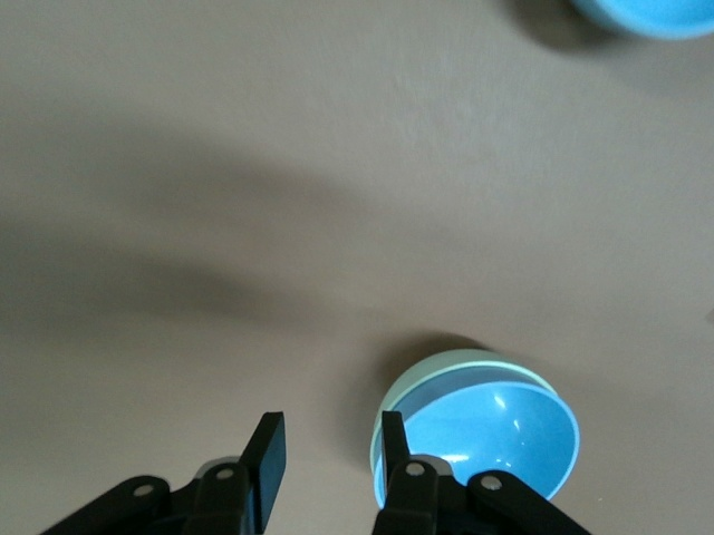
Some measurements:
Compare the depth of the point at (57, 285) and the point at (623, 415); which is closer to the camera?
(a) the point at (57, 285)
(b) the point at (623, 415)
a
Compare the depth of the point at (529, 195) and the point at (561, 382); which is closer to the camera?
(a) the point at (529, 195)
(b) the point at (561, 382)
a
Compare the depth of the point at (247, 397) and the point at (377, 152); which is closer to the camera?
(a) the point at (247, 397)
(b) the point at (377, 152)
b
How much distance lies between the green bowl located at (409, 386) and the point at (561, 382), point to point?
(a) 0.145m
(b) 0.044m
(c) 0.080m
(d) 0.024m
a
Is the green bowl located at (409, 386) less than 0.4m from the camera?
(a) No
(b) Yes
b
